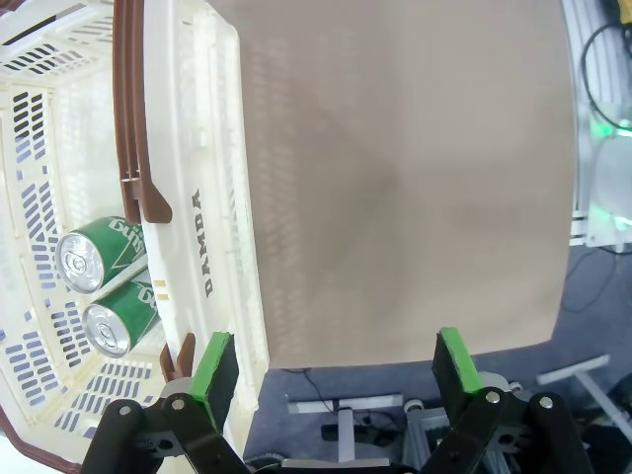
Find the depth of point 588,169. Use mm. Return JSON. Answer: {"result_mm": 445}
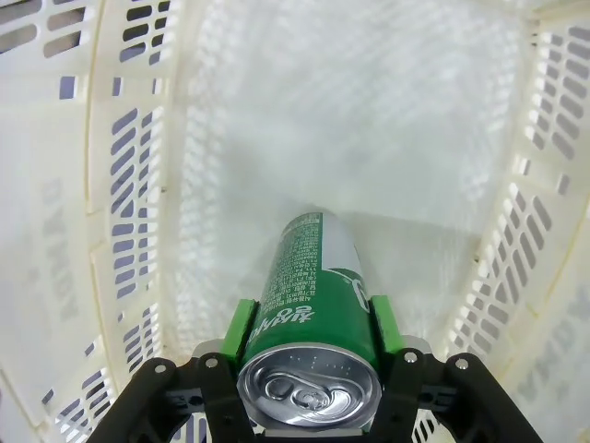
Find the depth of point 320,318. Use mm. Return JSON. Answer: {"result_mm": 111}
